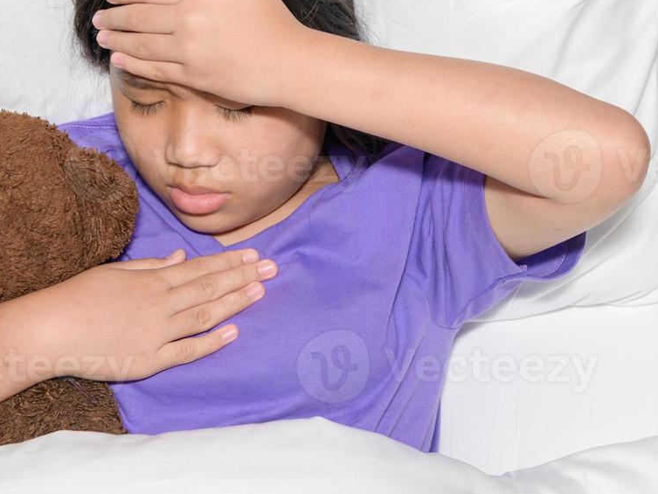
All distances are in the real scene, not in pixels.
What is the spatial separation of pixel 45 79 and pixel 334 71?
1.33 feet

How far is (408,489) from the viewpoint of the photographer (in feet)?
2.49

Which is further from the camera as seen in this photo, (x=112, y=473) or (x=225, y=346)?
(x=225, y=346)

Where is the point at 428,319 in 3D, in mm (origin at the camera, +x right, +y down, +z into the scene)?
(96, 69, 968)

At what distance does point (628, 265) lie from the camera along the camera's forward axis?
3.46 feet

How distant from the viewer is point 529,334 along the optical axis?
1112 millimetres

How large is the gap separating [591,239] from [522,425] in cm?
21

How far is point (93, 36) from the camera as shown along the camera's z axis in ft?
3.36

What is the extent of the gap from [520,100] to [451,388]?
39 centimetres

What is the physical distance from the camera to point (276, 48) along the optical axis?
2.82 feet

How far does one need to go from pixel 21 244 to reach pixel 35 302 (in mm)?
69

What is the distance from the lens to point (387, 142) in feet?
3.49

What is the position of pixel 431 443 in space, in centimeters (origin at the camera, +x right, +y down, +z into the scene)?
(11, 20, 105)

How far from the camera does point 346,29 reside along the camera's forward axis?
0.99m

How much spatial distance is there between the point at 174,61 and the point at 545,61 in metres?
0.39

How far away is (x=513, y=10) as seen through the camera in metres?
1.01

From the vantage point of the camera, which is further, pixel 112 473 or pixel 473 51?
pixel 473 51

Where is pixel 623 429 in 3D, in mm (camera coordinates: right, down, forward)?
(304, 188, 1034)

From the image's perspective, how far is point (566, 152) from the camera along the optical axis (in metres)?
0.83

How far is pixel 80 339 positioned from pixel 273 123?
250 mm
